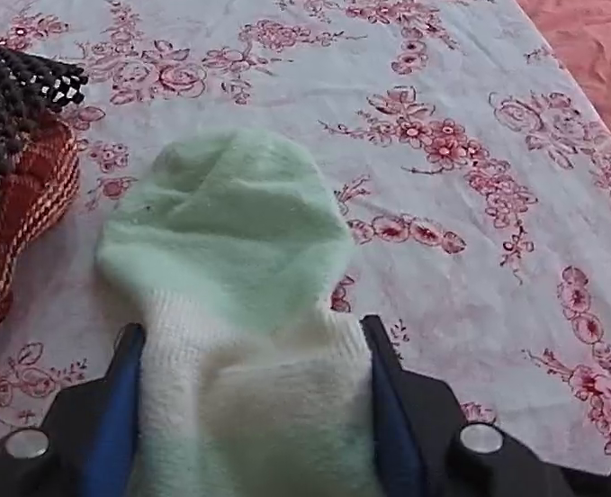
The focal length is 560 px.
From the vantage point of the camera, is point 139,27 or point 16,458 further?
point 139,27

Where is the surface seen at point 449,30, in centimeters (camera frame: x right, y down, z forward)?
(6.0, -8.8, 20.9)

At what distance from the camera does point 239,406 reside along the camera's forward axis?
4.00 inches

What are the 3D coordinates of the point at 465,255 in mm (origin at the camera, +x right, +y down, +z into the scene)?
(44, 2, 148)

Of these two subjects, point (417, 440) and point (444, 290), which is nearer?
point (417, 440)

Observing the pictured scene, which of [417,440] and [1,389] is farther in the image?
[1,389]

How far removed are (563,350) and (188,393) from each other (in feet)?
0.309

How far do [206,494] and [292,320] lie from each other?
0.042 meters

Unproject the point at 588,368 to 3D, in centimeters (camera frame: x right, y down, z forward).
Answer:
(7.4, 3.2, 12.9)

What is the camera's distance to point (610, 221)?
0.511 ft

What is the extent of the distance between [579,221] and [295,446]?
112mm

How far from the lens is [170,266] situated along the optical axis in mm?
135

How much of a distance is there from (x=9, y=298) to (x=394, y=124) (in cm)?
12.7

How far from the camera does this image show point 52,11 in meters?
0.216

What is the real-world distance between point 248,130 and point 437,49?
9.2 centimetres

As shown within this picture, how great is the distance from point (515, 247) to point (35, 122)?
5.40 inches

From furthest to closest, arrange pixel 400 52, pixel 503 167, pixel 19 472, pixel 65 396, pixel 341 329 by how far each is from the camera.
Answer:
pixel 400 52 > pixel 503 167 > pixel 341 329 > pixel 65 396 > pixel 19 472

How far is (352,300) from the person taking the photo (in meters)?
0.139

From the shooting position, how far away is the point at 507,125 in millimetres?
178

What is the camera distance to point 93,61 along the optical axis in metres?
0.192

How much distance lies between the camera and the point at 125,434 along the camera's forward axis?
0.090 metres

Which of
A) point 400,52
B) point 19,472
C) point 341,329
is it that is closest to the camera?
point 19,472

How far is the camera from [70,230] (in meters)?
0.148
